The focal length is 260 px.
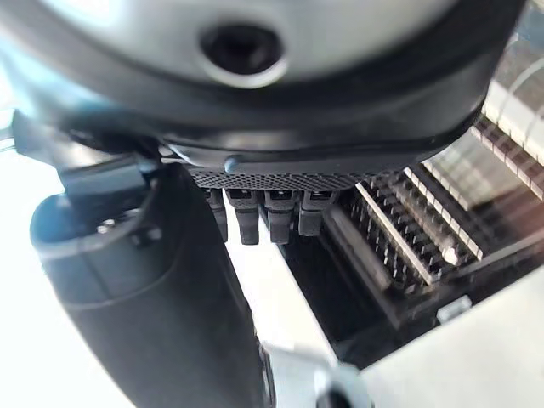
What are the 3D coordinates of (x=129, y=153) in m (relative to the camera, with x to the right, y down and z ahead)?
(-0.029, -0.012, 0.052)

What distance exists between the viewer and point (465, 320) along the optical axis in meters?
0.366

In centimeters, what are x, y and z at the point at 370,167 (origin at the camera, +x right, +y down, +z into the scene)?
(2.6, -1.2, 6.7)

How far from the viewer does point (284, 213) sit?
15.0cm

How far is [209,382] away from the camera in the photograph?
7.1cm

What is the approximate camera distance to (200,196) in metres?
0.066

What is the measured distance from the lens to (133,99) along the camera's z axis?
46 millimetres

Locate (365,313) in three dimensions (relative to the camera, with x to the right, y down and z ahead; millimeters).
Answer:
(139, 148, 380)

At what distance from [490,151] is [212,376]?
0.641m

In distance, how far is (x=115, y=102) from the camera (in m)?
0.046

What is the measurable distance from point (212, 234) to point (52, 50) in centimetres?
4.6

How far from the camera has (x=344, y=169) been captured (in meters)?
0.067

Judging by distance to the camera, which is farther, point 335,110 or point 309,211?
point 309,211

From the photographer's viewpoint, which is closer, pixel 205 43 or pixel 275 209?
pixel 205 43

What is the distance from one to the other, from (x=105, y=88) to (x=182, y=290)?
4.3 centimetres

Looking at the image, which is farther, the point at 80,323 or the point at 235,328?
the point at 235,328

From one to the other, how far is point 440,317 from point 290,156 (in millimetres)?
426

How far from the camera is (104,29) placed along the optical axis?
3.9cm

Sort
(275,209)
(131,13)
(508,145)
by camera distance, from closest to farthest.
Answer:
(131,13) → (275,209) → (508,145)

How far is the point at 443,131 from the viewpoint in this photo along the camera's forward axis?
0.198 feet

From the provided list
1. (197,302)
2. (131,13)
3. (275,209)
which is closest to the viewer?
(131,13)

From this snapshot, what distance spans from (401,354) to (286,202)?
1.076ft

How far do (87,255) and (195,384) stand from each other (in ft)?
0.150
